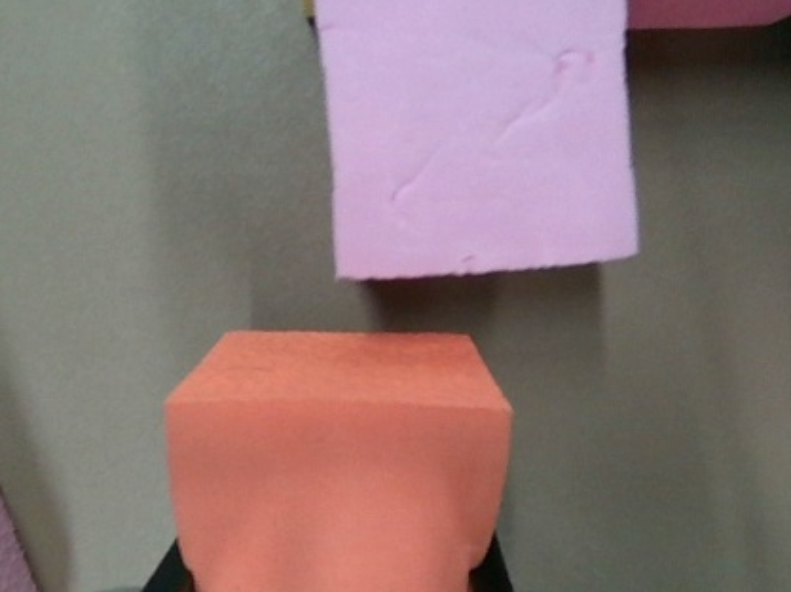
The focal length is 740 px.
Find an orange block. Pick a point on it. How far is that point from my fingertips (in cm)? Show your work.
Where the fingertips would meet: pixel (339, 580), depth ≈ 16.4 cm
Orange block: pixel (338, 460), depth ≈ 12.7 cm
Forward = object depth - fingertip depth = 12.7 - 16.4 = -3.7 cm
Right of the fingertips ≈ 0.2 cm
Down from the fingertips ≈ -3.5 cm
Distance = √(forward² + right² + down²) = √((-3.7)² + 0.2² + (-3.5)²) = 5.1 cm
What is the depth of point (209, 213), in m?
0.20
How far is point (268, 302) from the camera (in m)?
0.20
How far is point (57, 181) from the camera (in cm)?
19.9
